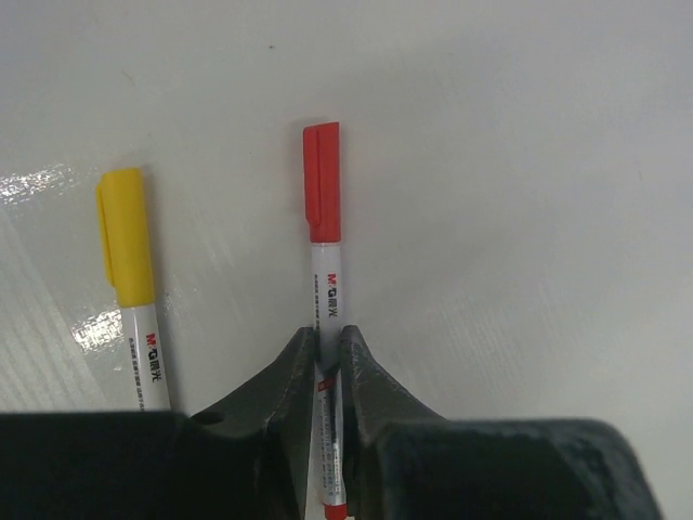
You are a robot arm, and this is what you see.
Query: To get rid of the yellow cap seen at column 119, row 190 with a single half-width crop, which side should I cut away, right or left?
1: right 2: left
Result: 2: left
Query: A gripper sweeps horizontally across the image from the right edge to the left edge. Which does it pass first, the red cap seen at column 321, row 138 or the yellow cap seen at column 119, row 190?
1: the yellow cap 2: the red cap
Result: 2: the red cap
